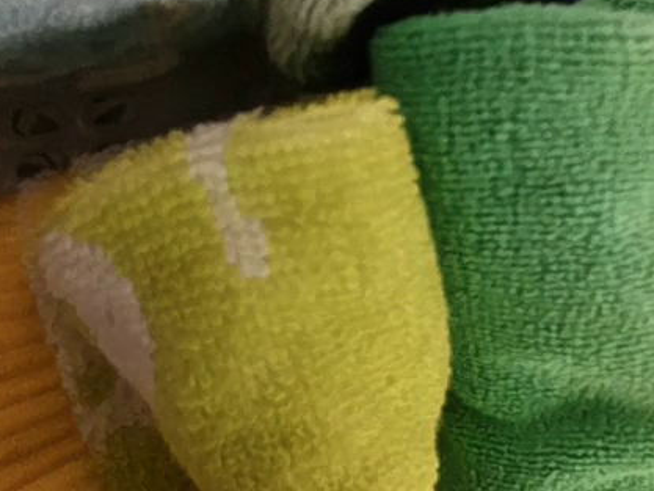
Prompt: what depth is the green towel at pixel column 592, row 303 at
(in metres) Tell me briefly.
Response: Roughly 0.062 metres from the viewpoint.

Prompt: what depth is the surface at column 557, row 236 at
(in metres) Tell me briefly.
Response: Roughly 0.060 metres from the viewpoint.

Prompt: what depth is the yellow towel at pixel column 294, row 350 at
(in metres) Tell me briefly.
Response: Roughly 0.057 metres from the viewpoint.

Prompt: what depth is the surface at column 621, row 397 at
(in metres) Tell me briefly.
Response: Roughly 0.067 metres from the viewpoint.

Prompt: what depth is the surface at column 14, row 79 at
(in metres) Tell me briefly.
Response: Roughly 0.070 metres from the viewpoint.

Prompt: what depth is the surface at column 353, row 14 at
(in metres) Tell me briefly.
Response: Roughly 0.063 metres from the viewpoint.

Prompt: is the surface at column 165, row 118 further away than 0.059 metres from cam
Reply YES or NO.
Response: YES

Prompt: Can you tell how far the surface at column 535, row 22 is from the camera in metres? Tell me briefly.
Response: Its depth is about 0.052 metres.

